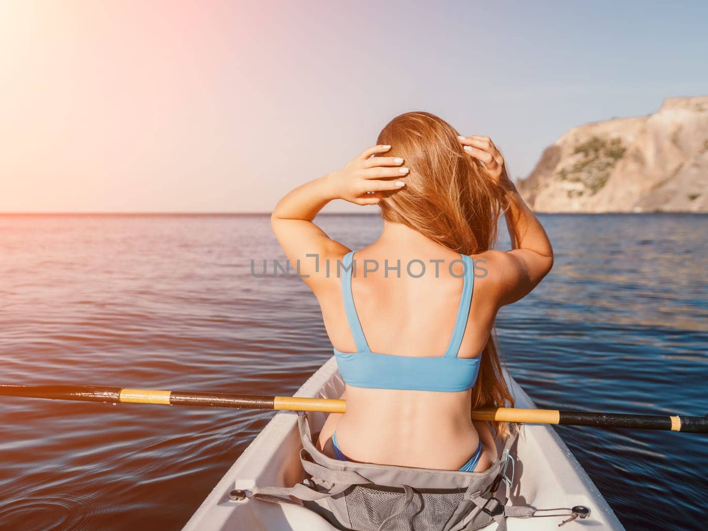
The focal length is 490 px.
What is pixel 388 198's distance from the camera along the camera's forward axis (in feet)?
6.47

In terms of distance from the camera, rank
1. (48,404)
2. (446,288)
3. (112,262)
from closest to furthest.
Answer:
(446,288) → (48,404) → (112,262)

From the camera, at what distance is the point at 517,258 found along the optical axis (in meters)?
2.18

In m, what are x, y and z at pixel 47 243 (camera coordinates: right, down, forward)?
(-20.83, -1.53, 33.81)

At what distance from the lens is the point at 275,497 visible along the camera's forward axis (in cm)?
220

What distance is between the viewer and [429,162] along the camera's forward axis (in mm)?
1912

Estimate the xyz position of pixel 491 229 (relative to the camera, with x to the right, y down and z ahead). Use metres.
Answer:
(0.63, -0.17, 2.24)

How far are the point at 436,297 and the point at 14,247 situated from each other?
34465mm

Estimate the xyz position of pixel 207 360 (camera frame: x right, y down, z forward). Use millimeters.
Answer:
(-2172, 1413, 7291)

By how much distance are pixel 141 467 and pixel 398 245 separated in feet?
11.4

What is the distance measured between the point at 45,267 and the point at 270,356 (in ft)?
50.9

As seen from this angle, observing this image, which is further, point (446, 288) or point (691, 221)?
point (691, 221)

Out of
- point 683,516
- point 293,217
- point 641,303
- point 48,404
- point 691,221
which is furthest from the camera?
point 691,221

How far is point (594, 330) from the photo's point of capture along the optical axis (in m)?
9.28

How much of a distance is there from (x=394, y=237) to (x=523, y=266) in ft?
2.03

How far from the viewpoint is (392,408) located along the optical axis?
1.96 metres

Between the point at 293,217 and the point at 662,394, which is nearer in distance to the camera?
the point at 293,217

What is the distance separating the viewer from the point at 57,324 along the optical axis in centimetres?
948

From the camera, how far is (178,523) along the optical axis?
342cm

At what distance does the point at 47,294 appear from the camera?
1275 cm

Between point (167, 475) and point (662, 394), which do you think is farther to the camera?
point (662, 394)

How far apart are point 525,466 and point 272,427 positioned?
1511mm

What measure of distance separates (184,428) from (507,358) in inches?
197
